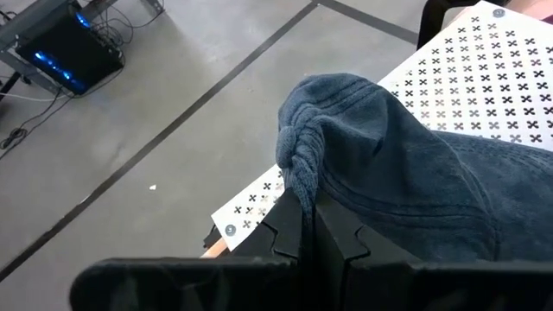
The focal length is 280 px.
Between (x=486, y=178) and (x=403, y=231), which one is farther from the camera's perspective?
(x=486, y=178)

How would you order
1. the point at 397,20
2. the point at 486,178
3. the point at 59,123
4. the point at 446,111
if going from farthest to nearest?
1. the point at 59,123
2. the point at 397,20
3. the point at 446,111
4. the point at 486,178

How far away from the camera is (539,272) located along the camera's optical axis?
0.112 ft

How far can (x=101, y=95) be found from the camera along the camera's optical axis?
2.195m

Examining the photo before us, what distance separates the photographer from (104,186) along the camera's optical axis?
1732 millimetres

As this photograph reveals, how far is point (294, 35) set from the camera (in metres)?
1.793

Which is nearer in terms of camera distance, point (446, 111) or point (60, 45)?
point (446, 111)

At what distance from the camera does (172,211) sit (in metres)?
1.474

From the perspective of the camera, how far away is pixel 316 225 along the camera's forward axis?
8.3 cm

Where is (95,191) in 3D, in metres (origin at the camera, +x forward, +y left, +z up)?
(1.736, 1.144, -0.210)

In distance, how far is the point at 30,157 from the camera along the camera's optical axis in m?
2.128

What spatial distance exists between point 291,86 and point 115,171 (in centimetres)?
122.2

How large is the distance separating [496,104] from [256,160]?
1268mm

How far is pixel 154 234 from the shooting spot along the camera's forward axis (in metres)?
1.449

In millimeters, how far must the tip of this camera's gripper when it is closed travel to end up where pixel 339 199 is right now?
25

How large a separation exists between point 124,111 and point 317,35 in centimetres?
144.1

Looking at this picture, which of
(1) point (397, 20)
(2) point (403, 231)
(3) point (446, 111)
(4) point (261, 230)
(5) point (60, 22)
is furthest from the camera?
(5) point (60, 22)

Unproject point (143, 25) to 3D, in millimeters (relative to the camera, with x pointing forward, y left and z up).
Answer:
(2499, 1219, 1194)

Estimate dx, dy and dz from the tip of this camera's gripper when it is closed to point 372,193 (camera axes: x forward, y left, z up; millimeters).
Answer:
(28, -36, 2)

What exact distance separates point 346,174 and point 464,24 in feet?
0.734

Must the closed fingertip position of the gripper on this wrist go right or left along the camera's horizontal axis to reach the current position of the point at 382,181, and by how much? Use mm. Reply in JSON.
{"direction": "right", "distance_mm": 43}

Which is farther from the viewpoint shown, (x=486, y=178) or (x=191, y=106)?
(x=191, y=106)

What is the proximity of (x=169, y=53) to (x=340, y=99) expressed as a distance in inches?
91.37

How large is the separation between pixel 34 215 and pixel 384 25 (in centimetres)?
250.0

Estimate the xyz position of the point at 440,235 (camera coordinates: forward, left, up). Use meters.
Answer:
(0.140, -0.082, -0.039)

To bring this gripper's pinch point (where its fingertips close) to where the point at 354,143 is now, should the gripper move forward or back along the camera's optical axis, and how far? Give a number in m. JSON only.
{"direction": "forward", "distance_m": 0.022}

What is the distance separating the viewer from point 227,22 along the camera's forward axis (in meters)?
2.099
